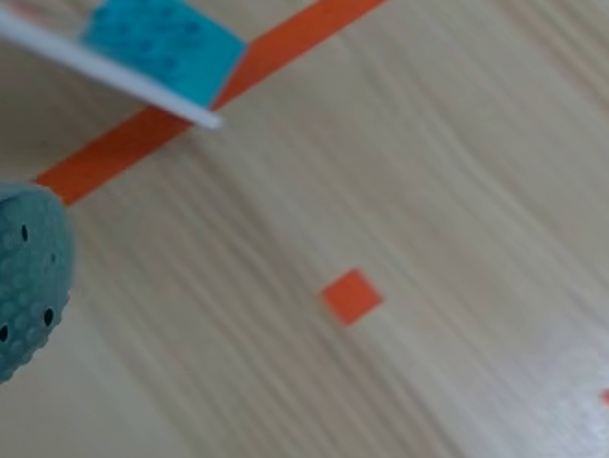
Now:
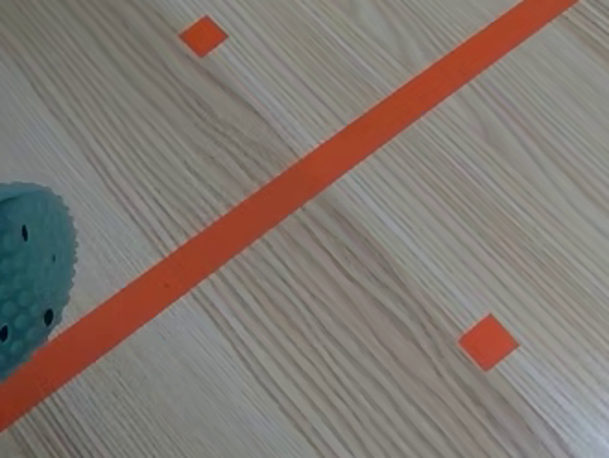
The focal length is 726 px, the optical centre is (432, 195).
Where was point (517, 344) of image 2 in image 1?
[382, 299]
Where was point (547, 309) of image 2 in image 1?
[416, 264]
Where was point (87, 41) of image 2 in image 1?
out of view
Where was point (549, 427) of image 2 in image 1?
[407, 386]
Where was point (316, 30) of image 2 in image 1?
out of view
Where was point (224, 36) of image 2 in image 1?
out of view
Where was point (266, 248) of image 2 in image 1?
[121, 188]
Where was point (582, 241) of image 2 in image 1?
[459, 194]
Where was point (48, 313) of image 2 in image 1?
on the gripper
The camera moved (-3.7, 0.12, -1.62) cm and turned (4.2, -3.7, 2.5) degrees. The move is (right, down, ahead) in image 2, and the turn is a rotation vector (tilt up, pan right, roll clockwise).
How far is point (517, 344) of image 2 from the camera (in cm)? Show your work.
In image 1: (382, 299)
Lens distortion: small
Corrected for the turn = (382, 299) rotated by (-4.2, 3.7, -2.5) degrees = (434, 355)
Parallax in x = 434 - 517 = -83 px
Pixels from centre = 434 - 432 = 2 px
Depth = (focal length · move right - pixels from centre · move ahead) / parallax = (726 · (-3.7) - 2 · (-1.62)) / (-83) = (-2686.2 - (-3.24)) / (-83) = -2682.96 / (-83) = 32.3 cm
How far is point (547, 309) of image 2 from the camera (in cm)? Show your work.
In image 1: (416, 264)
Lens distortion: small
Corrected for the turn = (416, 264) rotated by (-4.2, 3.7, -2.5) degrees = (467, 318)
Parallax in x = 467 - 547 = -80 px
Pixels from centre = 467 - 432 = 35 px
Depth = (focal length · move right - pixels from centre · move ahead) / parallax = (726 · (-3.7) - 35 · (-1.62)) / (-80) = (-2686.2 - (-56.7)) / (-80) = -2629.5 / (-80) = 32.9 cm
